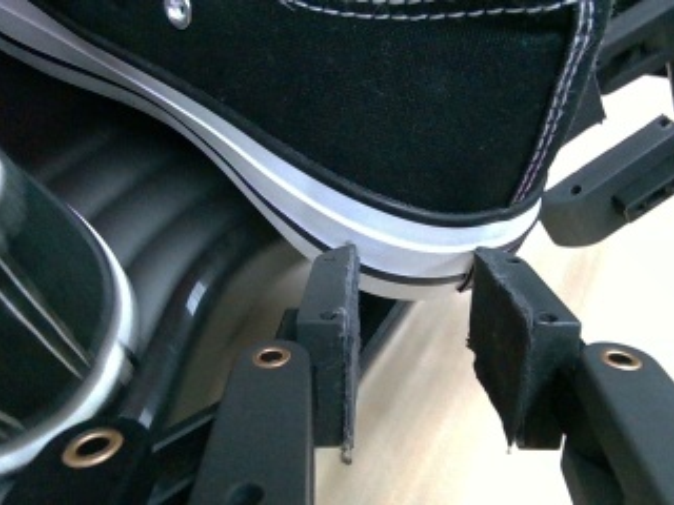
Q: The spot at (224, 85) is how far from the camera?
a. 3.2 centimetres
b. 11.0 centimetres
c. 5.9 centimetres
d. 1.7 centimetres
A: b
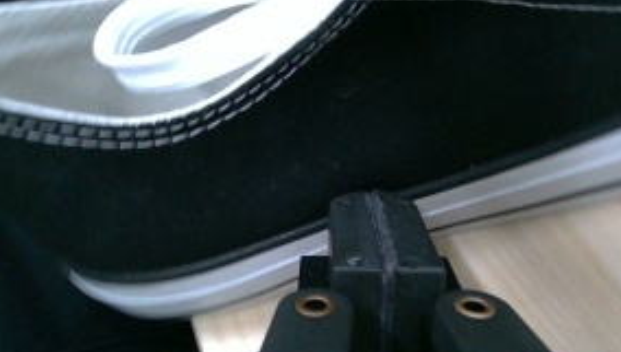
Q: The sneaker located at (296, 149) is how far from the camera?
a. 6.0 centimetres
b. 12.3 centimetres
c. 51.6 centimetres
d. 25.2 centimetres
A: b
